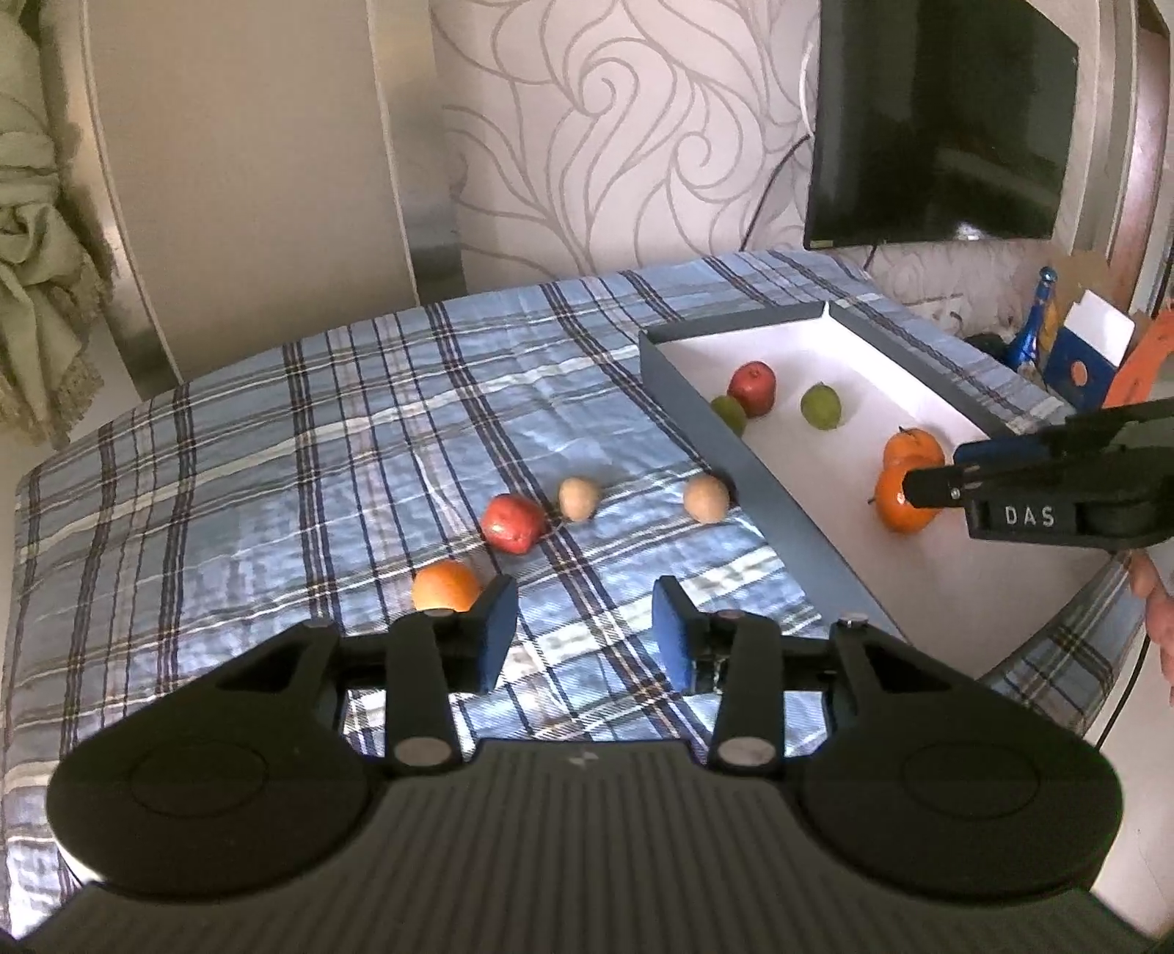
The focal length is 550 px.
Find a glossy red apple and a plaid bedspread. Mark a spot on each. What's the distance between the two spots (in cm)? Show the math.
Glossy red apple: pixel (752, 385), depth: about 33.5 cm
Plaid bedspread: pixel (295, 481), depth: about 32.8 cm
Difference in the image plane: about 30.4 cm
Depth difference = 33.5 - 32.8 = 0.7 cm
Distance = sqrt(difference in the image plane^2 + depth difference^2) = sqrt(30.4^2 + 0.7^2) = 30.4 cm
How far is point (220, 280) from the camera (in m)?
0.438
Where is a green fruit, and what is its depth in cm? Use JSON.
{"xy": [821, 409], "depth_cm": 32.3}
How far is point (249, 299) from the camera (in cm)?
46.3
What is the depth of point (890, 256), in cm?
83.8
